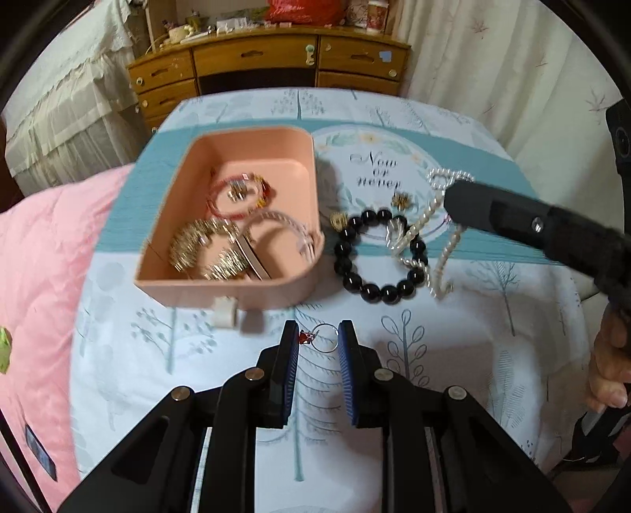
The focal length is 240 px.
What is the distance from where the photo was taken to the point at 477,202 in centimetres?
7.6

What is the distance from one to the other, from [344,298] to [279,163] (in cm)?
16.7

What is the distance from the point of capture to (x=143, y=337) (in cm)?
16.1

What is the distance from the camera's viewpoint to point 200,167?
222 millimetres

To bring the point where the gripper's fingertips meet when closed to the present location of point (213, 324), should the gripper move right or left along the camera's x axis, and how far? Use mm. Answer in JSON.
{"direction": "left", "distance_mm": 65}

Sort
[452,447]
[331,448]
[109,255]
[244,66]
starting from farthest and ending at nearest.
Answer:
[244,66] > [109,255] > [331,448] > [452,447]

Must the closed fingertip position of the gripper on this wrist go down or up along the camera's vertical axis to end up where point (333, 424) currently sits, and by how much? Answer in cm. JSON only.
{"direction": "down", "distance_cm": 7.4}

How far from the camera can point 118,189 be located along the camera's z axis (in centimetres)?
39.7

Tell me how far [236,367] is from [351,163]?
239 millimetres

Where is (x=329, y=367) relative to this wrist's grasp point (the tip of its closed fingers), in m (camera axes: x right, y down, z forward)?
(0.011, 0.037, 0.032)

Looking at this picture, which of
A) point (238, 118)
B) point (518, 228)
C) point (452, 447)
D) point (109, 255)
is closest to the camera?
point (452, 447)

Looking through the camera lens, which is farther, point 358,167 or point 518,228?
point 358,167

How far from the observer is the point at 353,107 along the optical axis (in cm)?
33.4

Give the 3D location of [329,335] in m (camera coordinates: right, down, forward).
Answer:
(0.011, 0.050, 0.173)

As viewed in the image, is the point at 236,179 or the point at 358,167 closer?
the point at 236,179

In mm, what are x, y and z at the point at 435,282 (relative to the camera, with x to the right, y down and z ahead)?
(106, 13, 192)

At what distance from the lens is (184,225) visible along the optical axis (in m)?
0.196

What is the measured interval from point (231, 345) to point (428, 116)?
0.469 m

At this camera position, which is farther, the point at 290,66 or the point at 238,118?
the point at 290,66

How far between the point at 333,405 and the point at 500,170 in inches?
16.81

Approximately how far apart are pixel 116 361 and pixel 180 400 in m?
0.161

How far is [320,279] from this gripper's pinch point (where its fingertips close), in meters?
0.069

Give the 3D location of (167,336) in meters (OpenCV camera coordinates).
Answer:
(-0.117, 0.055, 0.164)

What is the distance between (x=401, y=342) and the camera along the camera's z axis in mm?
173

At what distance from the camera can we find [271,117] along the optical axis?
30.4cm

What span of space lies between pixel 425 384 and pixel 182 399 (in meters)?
0.167

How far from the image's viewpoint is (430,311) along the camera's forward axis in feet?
0.606
